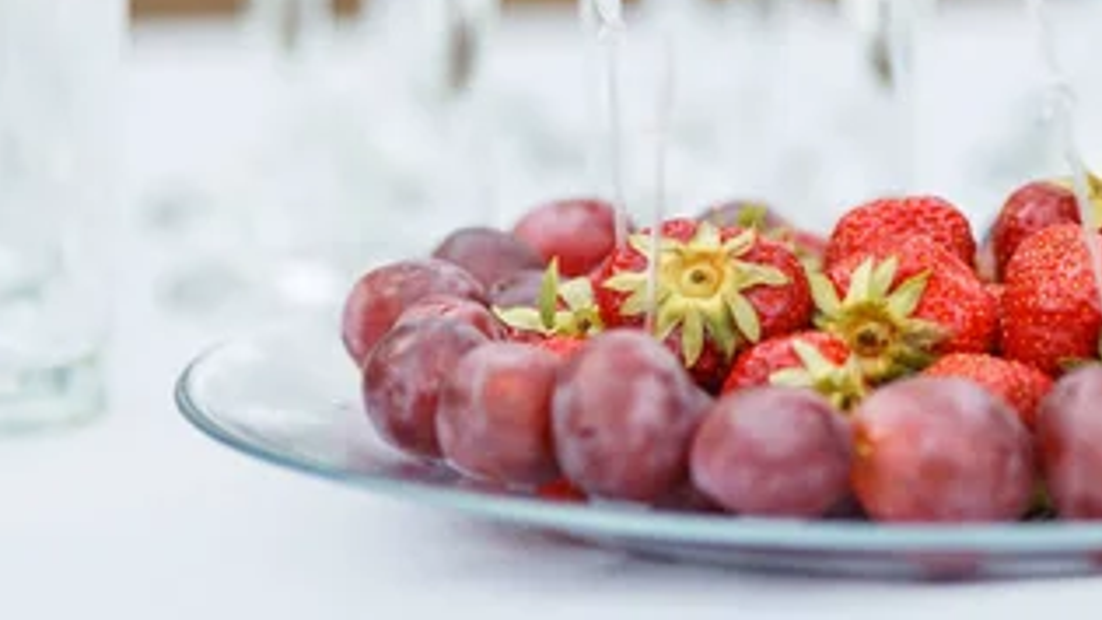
Based on this photo, what's the distance between the red grape at 942,453 and the strawberry at 704,292? Report lengths in mm.
Answer: Just about 60 millimetres.
how far away is the fruit arrangement on plate at 911,362 from the surface at 942,383
Report lengths in mm.
Answer: ~29 millimetres
Report the depth value at the surface at 208,190. Report lengths in mm.
Answer: I'd say 1292 millimetres.
Which is more close to camera, the fruit arrangement on plate at 911,362 or the surface at 187,110?
Answer: It's the fruit arrangement on plate at 911,362.
Which one's nearer, the surface at 942,383 or the surface at 64,12?
Answer: Pretty sure it's the surface at 942,383.
